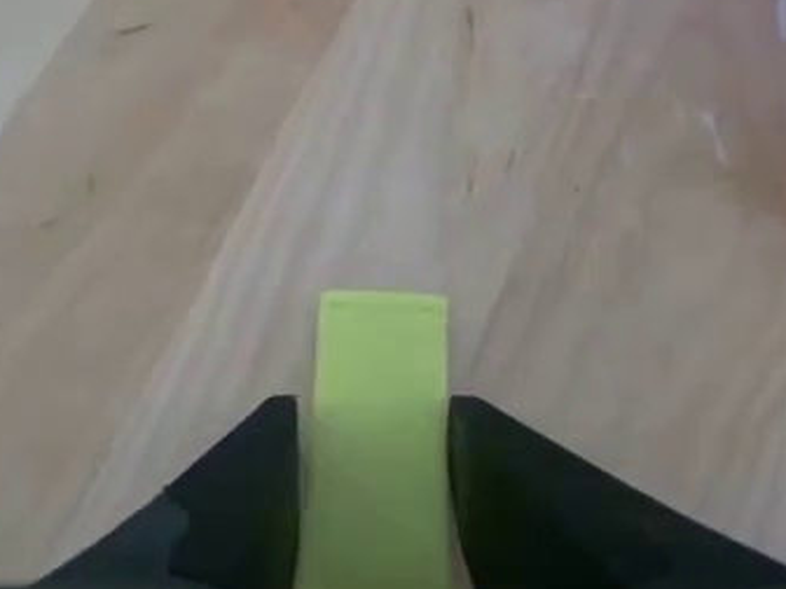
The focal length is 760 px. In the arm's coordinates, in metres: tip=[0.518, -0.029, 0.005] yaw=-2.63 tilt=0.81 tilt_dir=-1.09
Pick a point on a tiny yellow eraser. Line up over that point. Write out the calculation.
Tiny yellow eraser: pixel (377, 513)
Spot straight below the gripper: (377, 436)
Offset right in the image ≈ -0.001 m
Offset up in the image ≈ -0.011 m
Image right, in the arm's axes = (cos(yaw), sin(yaw)) = (cos(-2.63), sin(-2.63)) = (-0.872, -0.490)
Image up, in the arm's axes = (-sin(yaw), cos(yaw)) = (0.490, -0.872)
Move = offset right * image right + offset up * image up = -0.001 * (-0.872, -0.490) + (-0.011) * (0.490, -0.872) = (-0.005, 0.010) m
Target = tip + move = (0.518, -0.029) + (-0.005, 0.010) = (0.513, -0.019) m
Distance to move = sqrt((-0.005)^2 + 0.010^2) = 0.011 m
Lined up before the move (within 0.02 m)? 0.011 < 0.02, so yes
